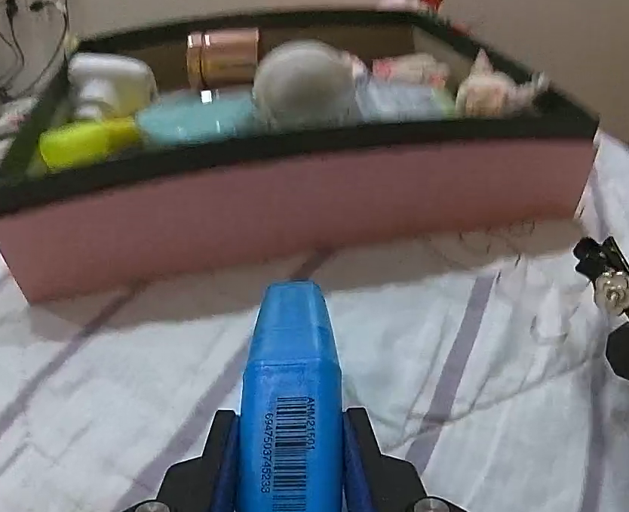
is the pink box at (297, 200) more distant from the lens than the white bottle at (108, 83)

No

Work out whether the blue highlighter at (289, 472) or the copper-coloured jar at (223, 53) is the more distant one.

The copper-coloured jar is more distant.

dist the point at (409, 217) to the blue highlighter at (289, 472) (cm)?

About 13.4 centimetres apart.

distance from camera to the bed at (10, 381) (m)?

Around 0.142 metres.

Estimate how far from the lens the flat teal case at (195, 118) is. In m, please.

Estimated at 0.224 metres.

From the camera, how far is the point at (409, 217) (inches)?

It's 8.0 inches away.

